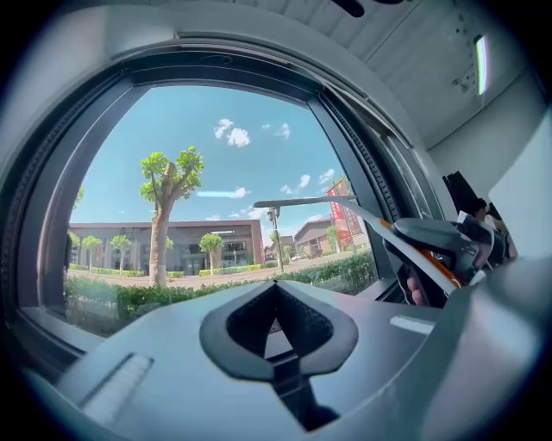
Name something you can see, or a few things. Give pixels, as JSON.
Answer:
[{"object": "blade", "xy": [310, 202]}]

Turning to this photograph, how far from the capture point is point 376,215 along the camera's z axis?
25.9 centimetres

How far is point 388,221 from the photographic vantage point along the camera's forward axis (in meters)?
0.24
